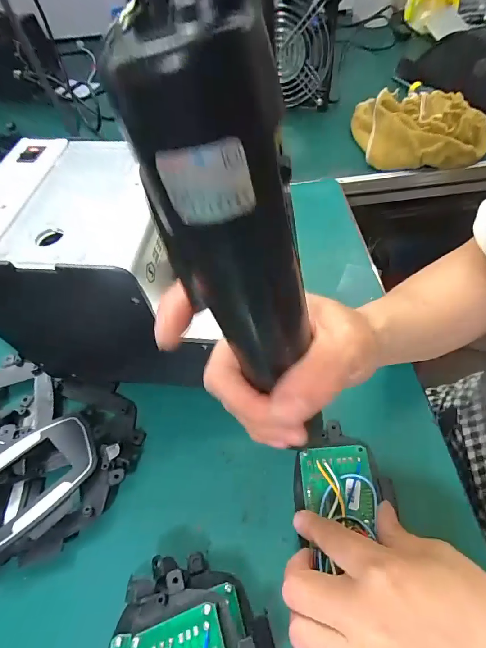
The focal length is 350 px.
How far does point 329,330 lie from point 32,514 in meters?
0.23

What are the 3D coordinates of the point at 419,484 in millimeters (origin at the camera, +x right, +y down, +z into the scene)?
(126, 115, 232)

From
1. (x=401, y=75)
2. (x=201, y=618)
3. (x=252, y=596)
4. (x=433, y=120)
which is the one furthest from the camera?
(x=401, y=75)

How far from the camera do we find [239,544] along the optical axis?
22.9cm

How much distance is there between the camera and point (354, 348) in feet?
0.49

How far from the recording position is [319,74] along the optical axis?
0.56 metres

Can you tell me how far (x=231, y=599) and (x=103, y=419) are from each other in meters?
0.16

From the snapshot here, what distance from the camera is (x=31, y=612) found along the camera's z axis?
22.3cm

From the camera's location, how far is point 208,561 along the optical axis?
223 millimetres

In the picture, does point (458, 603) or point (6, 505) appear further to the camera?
point (6, 505)

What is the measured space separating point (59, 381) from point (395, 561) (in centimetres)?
28.5

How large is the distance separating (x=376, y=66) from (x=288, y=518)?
727mm

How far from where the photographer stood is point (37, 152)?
0.26m

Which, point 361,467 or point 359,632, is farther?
point 361,467

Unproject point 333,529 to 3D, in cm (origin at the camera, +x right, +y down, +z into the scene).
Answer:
(5.4, 12.3, 19.6)

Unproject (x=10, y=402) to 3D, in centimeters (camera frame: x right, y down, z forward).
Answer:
(-19.3, 6.8, 30.6)

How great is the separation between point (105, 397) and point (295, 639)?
8.60 inches

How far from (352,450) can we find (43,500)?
0.22 m

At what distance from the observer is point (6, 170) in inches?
9.71

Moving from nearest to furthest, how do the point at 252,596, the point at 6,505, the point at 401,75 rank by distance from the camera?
the point at 252,596 < the point at 6,505 < the point at 401,75

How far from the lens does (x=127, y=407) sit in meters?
0.30

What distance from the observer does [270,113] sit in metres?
0.55

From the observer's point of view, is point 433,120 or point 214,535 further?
point 433,120
